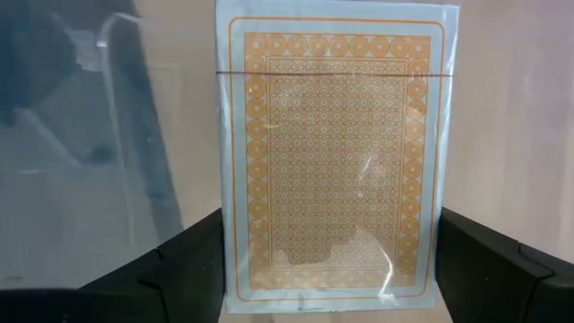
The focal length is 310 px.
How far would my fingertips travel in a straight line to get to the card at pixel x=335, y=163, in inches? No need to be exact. 1 inch
